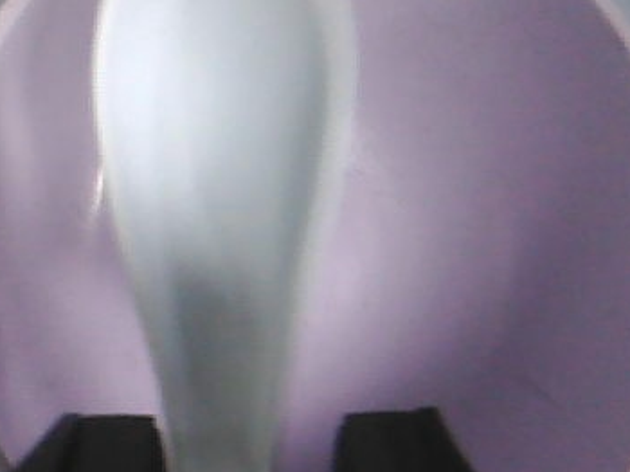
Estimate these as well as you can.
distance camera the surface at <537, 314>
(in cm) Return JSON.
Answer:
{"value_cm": 18.4}
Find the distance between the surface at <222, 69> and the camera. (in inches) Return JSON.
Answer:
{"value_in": 4.8}
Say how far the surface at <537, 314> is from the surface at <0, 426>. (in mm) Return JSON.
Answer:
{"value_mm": 106}
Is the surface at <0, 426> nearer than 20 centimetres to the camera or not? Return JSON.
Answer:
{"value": true}
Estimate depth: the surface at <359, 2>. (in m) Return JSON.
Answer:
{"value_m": 0.182}
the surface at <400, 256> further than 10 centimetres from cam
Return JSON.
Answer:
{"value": true}
